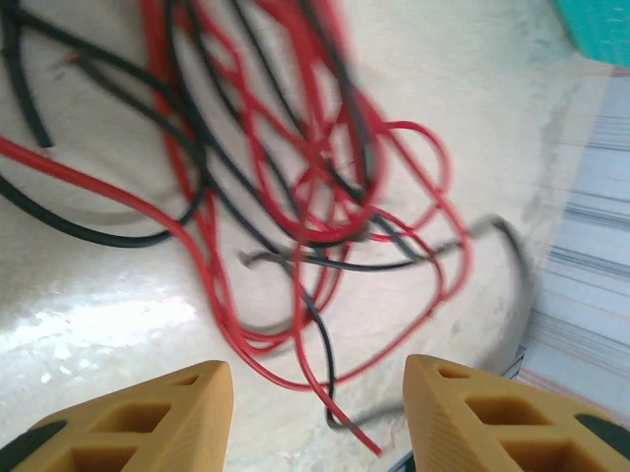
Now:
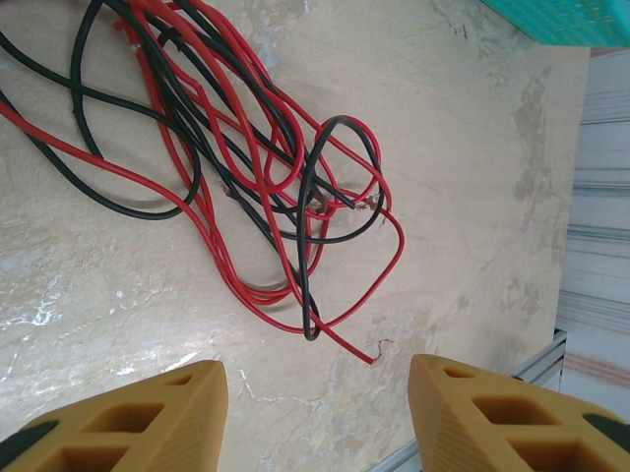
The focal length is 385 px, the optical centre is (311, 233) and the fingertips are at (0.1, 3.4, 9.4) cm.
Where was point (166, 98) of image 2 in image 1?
[180, 63]
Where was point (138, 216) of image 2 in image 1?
[103, 245]
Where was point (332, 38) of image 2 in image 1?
[400, 6]
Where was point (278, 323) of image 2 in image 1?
[271, 373]
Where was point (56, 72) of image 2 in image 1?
out of view
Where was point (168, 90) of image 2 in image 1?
[187, 52]
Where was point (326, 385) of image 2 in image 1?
[312, 433]
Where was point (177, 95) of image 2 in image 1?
[200, 63]
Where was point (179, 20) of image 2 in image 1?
out of view
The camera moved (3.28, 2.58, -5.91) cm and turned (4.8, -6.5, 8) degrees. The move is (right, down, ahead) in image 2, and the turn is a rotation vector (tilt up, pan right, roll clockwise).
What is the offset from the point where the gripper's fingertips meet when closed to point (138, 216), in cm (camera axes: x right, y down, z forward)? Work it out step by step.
In image 1: (103, 245)
Lens distortion: small
With the camera's turn undone = (103, 245) rotated by (-4.8, 6.5, -8) degrees = (160, 301)
Parallax in y = 301 - 216 = 85 px
Pixels from centre = 301 - 233 = 68 px
Depth = (focal length * move down - pixels from centre * move ahead) / parallax = (385 * 2.58 - 68 * (-5.91)) / 85 = (993.3 - (-401.88)) / 85 = 1395.18 / 85 = 16.4 cm
Right of the camera = (x - centre x) * depth / focal length = (138 - 311) * 16.4 / 385 = -7.4 cm
Down from the camera = (y - centre y) * depth / focal length = (216 - 233) * 16.4 / 385 = -0.7 cm
Offset = (right, down, depth) - fingertips = (-7.4, -0.7, 16.4) - (0.1, 3.4, 9.4) = (-7.5, -4.1, 7.0) cm
Is that point where the fingertips would close? no
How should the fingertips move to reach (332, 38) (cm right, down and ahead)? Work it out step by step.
In image 1: (400, 6)
Lens distortion: small
With the camera's turn undone = (400, 6) rotated by (-4.8, 6.5, -8) degrees = (412, 29)
Parallax in x = 412 - 332 = 80 px
Pixels from centre = 412 - 311 = 101 px
Depth = (focal length * move right - pixels from centre * move ahead) / parallax = (385 * 3.28 - 101 * (-5.91)) / 80 = (1262.8 - (-596.91)) / 80 = 1859.71 / 80 = 23.2 cm
Right of the camera = (x - centre x) * depth / focal length = (332 - 311) * 23.2 / 385 = 1.3 cm
Down from the camera = (y - centre y) * depth / focal length = (38 - 233) * 23.2 / 385 = -11.8 cm
Offset = (right, down, depth) - fingertips = (1.3, -11.8, 23.2) - (0.1, 3.4, 9.4) = (1.2, -15.2, 13.8) cm
Is that point where the fingertips would close? no
